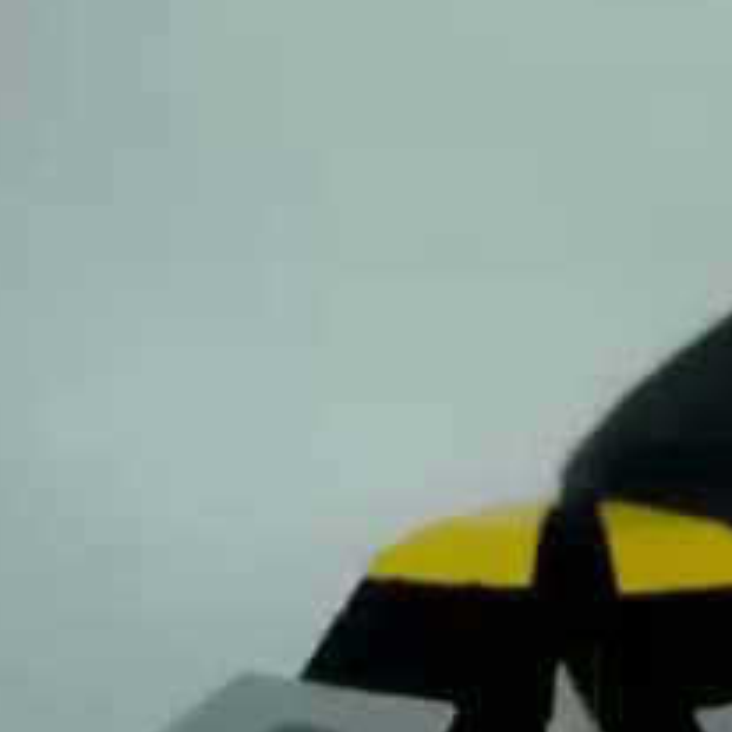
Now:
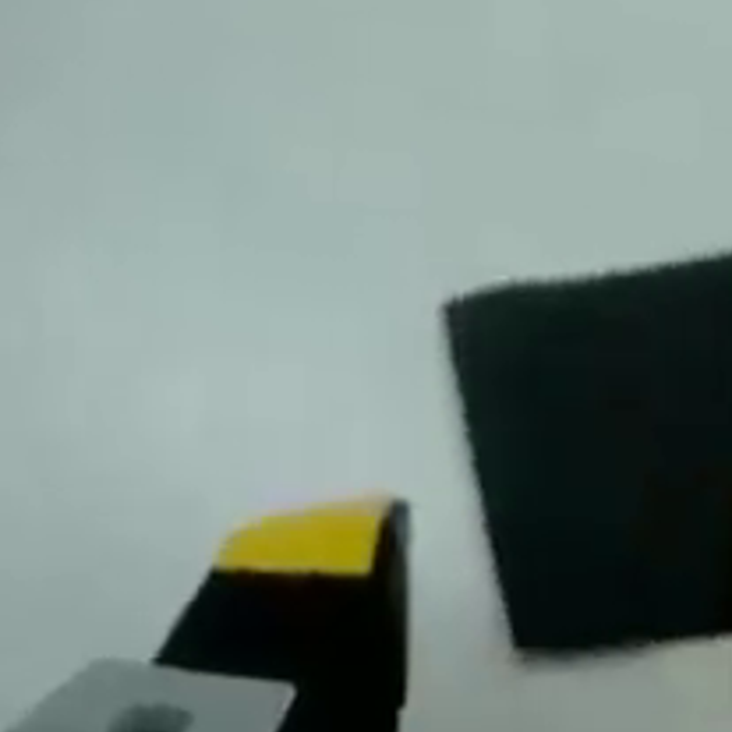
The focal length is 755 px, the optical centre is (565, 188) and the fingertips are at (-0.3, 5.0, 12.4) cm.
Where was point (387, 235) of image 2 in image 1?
[409, 287]
